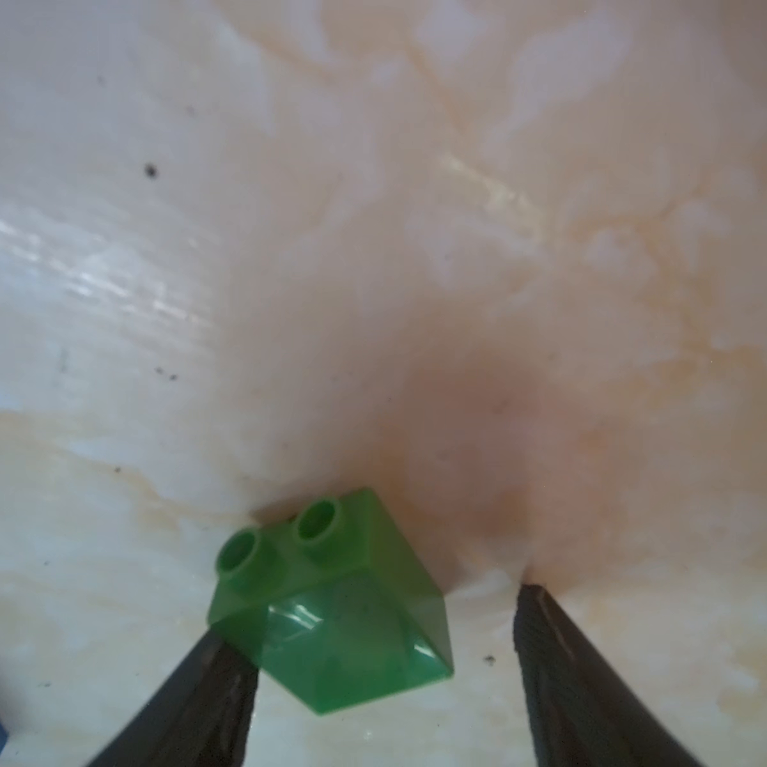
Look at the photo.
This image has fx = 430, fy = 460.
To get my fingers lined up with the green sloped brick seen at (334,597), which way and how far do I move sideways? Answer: 9 mm left
